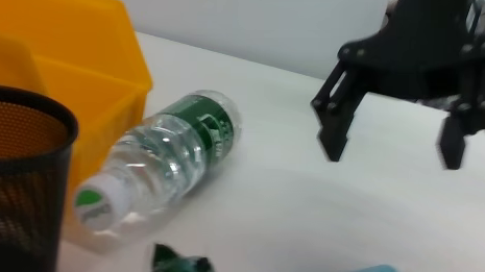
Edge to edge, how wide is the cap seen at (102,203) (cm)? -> It's about 3.4 cm across.
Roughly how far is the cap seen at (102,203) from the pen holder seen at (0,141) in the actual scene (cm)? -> approx 6.9 cm
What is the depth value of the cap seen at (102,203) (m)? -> It's about 0.374 m away.
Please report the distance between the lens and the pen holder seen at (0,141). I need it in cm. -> About 34.0 cm.
